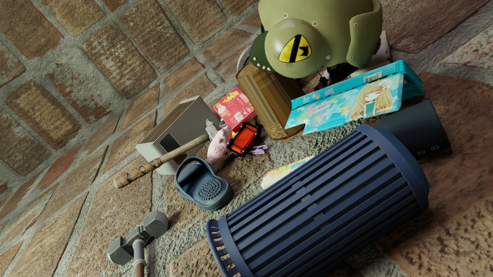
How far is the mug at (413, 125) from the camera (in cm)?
52.7
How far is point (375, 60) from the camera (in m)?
0.764
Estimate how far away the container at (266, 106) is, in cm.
81.3
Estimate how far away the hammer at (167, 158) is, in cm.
95.5
